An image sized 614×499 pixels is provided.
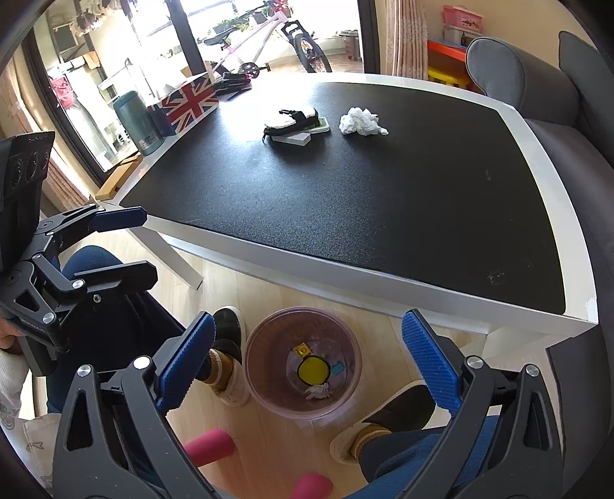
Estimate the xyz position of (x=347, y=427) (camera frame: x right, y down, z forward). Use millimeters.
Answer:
(100, 435, 448)

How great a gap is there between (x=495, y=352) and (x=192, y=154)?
0.621 metres

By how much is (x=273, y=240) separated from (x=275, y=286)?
1.644 feet

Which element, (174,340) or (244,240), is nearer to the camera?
(174,340)

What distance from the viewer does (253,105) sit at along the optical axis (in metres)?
0.428

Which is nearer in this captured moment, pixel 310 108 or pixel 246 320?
pixel 310 108

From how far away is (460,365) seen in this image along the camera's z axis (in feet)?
0.216

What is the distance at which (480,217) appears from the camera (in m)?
0.187

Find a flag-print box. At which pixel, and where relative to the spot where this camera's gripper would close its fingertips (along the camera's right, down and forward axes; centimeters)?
[190, 101], offset (-27.4, -38.5, 29.9)

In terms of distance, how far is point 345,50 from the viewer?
78.77 inches

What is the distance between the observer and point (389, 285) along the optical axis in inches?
7.28

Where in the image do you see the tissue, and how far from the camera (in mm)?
[361, 122], 270 mm

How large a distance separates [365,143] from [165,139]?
454 millimetres

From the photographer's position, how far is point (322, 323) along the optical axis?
463 mm

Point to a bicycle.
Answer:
(265, 36)

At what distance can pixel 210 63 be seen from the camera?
1159 mm

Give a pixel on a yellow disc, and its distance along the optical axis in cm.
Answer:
(314, 369), 52.5 cm

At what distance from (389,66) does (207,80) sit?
1.180 metres

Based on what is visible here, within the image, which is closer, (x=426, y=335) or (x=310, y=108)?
(x=426, y=335)

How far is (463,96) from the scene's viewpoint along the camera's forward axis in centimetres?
35.3

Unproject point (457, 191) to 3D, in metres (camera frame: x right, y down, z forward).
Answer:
(0.161, -0.062, 0.210)
